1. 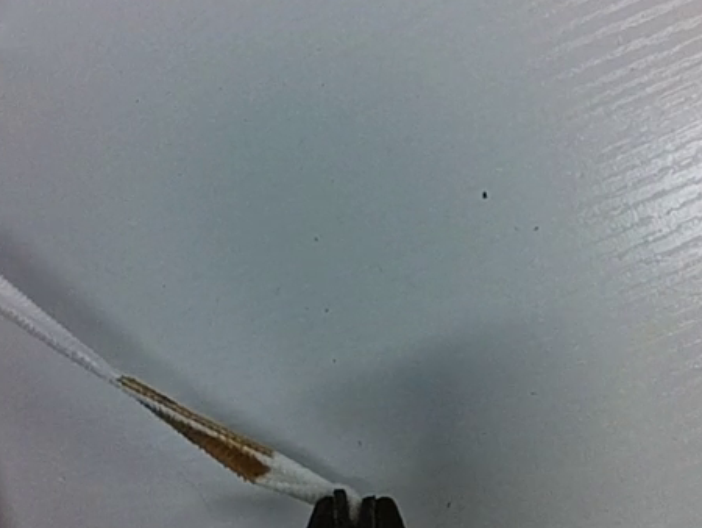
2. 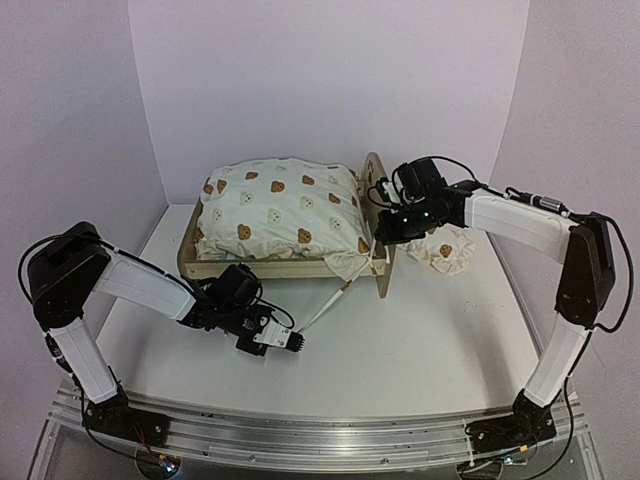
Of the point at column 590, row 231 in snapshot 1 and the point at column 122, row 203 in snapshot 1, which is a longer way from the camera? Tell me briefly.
The point at column 122, row 203 in snapshot 1.
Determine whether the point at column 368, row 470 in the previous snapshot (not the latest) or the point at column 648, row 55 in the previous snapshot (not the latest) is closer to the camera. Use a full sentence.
The nearer one is the point at column 648, row 55 in the previous snapshot (not the latest).
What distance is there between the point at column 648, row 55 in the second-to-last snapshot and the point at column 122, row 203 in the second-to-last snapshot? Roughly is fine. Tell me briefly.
6 inches or so.
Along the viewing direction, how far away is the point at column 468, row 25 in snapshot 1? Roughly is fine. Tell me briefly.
About 4 inches.
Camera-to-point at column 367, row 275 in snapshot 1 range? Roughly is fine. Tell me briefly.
5 inches, roughly.
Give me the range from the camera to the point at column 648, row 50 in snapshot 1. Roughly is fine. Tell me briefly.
About 4 inches from the camera.
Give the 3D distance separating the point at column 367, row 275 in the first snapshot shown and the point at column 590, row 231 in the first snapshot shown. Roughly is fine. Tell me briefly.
Roughly 2 inches in a straight line.
